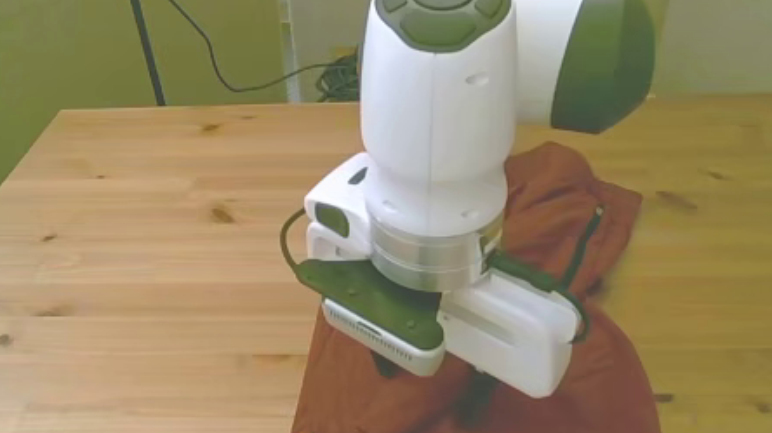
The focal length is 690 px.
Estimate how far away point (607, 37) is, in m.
0.401
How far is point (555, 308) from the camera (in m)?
0.407
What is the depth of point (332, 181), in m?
0.470
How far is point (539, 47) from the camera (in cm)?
41.0
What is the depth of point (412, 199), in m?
0.384
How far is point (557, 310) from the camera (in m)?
0.407
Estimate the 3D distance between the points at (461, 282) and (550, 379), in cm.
8.2
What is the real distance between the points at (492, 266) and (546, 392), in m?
0.086
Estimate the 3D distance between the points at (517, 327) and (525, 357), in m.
0.023
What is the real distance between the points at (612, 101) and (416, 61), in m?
0.148
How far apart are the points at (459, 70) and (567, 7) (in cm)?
11.8
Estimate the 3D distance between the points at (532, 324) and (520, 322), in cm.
0.8
